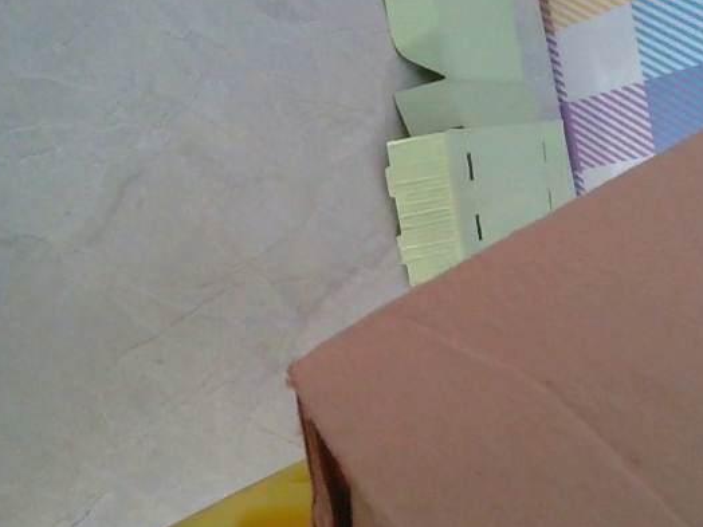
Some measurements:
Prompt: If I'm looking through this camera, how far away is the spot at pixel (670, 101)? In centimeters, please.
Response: 60.4 cm

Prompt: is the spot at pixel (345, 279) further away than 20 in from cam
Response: no

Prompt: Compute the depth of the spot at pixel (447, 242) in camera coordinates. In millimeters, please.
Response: 354 mm

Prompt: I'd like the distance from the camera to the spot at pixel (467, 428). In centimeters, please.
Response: 4.5 cm

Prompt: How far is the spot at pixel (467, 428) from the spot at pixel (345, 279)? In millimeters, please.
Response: 266 mm

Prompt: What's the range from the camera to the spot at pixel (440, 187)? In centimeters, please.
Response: 34.7 cm

